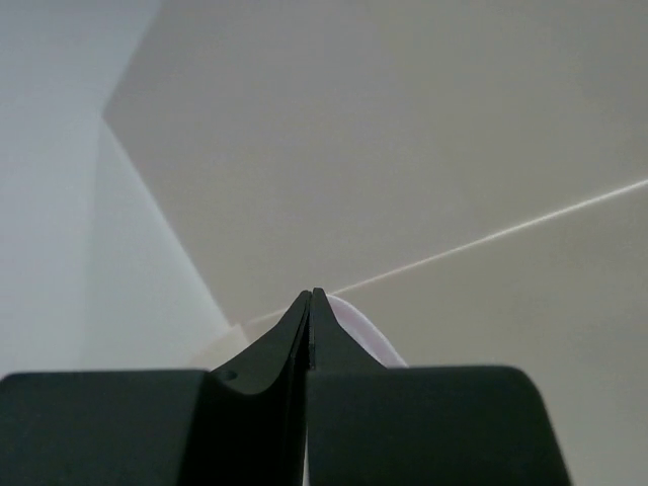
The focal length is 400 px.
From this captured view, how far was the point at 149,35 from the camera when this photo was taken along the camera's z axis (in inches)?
29.64

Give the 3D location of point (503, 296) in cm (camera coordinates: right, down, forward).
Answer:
(25.5, 7.1, 56.8)

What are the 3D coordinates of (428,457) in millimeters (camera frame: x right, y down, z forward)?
(8, 16, 29)

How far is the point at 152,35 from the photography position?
75.0 centimetres

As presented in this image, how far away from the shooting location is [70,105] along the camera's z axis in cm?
76.9

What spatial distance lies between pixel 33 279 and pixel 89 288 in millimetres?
93

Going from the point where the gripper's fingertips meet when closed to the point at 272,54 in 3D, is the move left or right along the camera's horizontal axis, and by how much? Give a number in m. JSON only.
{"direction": "left", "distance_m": 0.079}

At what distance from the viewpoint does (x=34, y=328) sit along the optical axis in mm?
699

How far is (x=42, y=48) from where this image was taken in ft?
2.320

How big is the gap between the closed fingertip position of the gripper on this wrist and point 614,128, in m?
0.443

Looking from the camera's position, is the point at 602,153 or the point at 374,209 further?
the point at 374,209

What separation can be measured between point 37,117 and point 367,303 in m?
0.694

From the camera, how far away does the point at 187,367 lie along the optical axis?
897mm

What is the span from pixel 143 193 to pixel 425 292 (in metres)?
0.646

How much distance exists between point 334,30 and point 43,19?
1.746 ft

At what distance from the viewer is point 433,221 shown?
59.1 centimetres

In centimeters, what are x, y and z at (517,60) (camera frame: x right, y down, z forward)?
(22.0, -21.3, 45.1)

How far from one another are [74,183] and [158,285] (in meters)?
0.263

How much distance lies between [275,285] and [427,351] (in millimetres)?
335

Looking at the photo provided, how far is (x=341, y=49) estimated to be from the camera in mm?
571

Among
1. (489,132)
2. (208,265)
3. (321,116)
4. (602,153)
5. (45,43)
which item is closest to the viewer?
(602,153)

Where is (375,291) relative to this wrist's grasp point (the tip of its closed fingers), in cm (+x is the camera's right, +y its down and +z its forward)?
(9.1, 5.9, 55.0)

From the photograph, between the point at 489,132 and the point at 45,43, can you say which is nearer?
the point at 489,132

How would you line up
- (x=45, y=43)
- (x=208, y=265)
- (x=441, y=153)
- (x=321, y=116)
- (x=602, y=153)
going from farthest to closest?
(x=208, y=265) > (x=45, y=43) > (x=321, y=116) > (x=441, y=153) > (x=602, y=153)

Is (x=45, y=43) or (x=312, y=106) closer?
(x=312, y=106)

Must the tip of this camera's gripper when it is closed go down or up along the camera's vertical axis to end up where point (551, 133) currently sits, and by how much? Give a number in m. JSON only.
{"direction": "up", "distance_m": 0.151}

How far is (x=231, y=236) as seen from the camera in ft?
2.803
